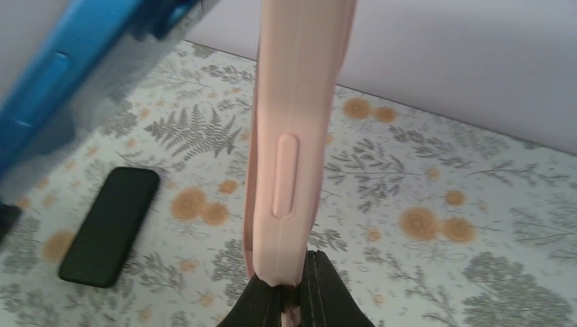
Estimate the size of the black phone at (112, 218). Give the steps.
Real span ≈ 15.1 cm
Edges: (83, 284), (135, 168)
Span in pixels = √((135 - 83)² + (284 - 168)²) = 127 px
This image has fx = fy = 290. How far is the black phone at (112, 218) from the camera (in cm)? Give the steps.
Distance from the camera = focal length · real span / span in pixels = 290 · 15.1 / 127 = 34.5 cm
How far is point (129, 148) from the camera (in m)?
0.436
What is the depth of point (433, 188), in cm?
34.4
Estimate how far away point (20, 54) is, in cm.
58.0
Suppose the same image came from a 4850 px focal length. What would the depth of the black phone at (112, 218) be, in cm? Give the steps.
Distance from the camera = focal length · real span / span in pixels = 4850 · 15.1 / 127 = 576.7 cm
